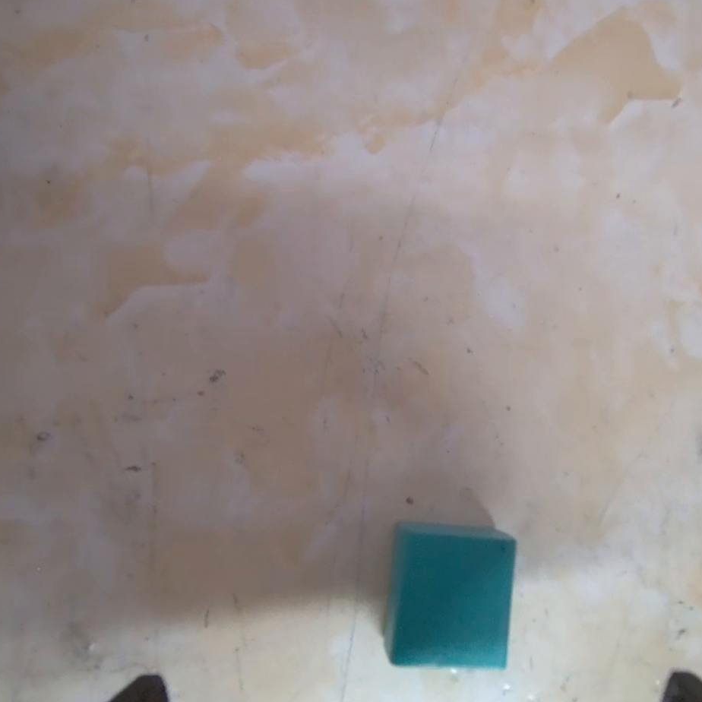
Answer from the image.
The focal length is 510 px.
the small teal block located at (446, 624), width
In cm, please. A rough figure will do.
3 cm.
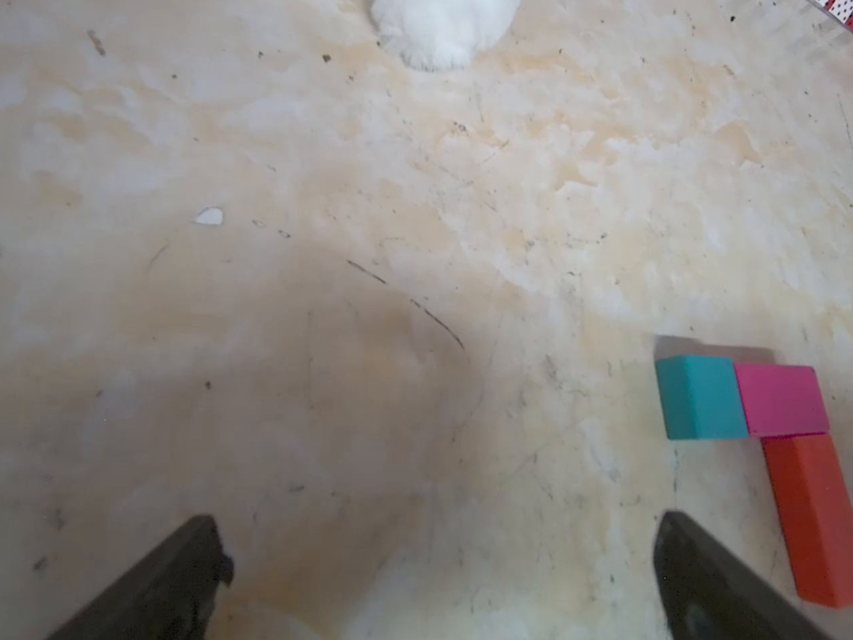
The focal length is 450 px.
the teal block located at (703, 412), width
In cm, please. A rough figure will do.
3 cm.
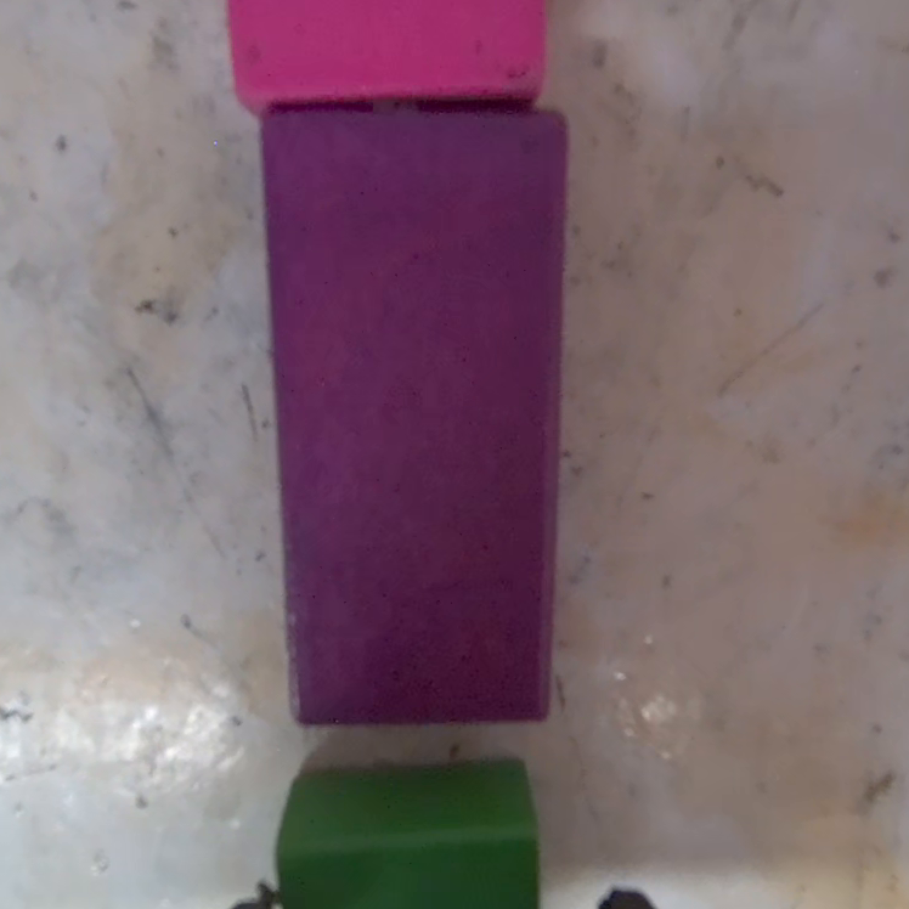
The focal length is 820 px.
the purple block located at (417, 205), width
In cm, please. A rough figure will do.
3 cm.
